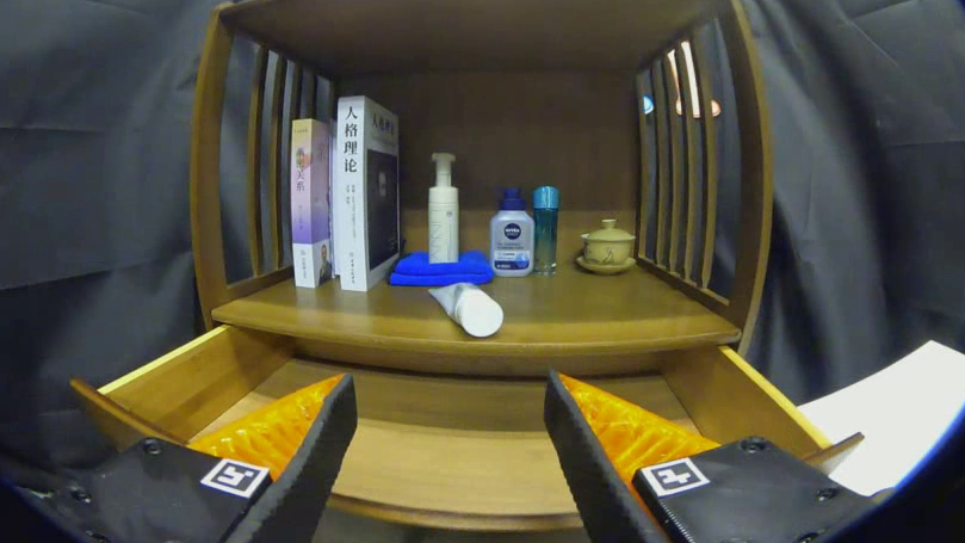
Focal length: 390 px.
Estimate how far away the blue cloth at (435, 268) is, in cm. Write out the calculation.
Actual size ≈ 12.7 cm
Edges: (392, 270), (490, 267)
Size in pixels = sqrt((490 - 392)^2 + (270 - 267)^2) = 98 px
Distance = focal length * actual size / size in pixels = 390 * 12.7 / 98 = 50.5 cm
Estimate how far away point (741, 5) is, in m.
0.238
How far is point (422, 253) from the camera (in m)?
0.605
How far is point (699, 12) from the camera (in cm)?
31.3
